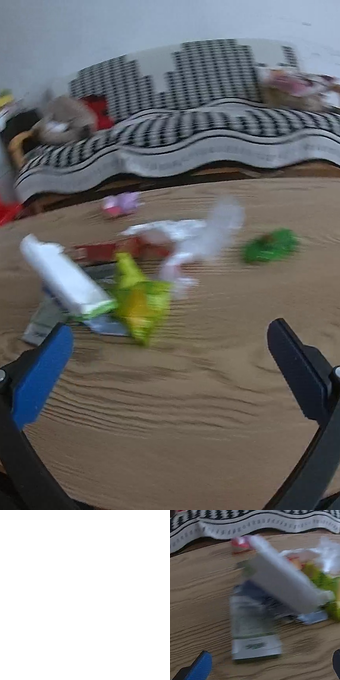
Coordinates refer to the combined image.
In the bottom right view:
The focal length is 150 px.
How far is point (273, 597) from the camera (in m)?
0.186
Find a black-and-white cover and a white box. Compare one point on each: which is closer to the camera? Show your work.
Black-and-white cover: at (231, 514), depth: about 72.7 cm
White box: at (285, 578), depth: about 15.7 cm
Comparison: 15.7 < 72.7
Closer: white box
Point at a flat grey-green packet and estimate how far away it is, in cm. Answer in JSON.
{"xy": [254, 626], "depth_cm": 20.1}
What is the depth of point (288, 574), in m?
0.156
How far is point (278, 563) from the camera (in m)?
0.151
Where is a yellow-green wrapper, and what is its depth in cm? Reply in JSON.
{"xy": [336, 595], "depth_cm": 20.7}
